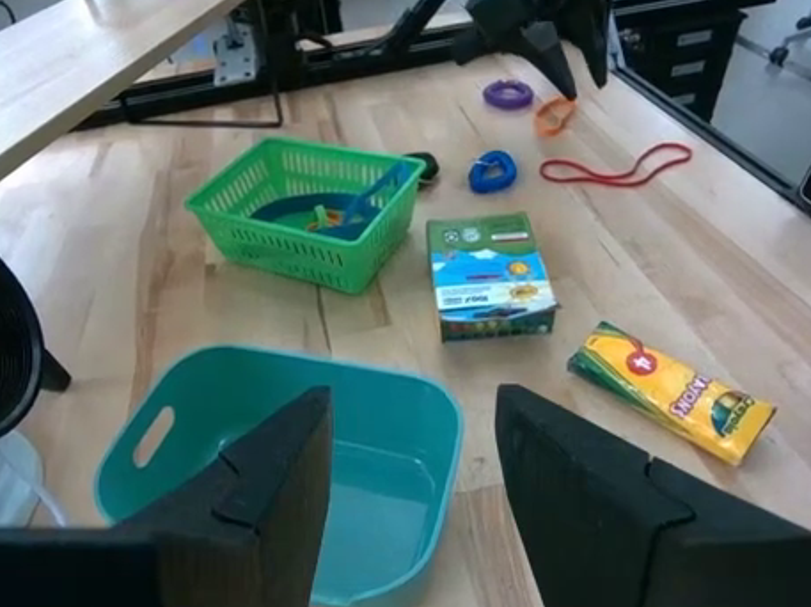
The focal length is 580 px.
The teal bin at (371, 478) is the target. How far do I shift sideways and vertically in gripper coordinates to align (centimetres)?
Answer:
left by 0.7 cm / down by 13.1 cm
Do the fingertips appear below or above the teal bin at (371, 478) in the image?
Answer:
above
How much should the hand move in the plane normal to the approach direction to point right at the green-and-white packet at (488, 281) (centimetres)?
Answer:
right by 6.7 cm / down by 5.4 cm
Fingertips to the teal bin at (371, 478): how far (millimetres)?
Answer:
around 202 mm
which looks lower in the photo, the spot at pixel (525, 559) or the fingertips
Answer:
the spot at pixel (525, 559)
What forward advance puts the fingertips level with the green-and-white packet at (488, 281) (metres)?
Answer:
around 0.249 m
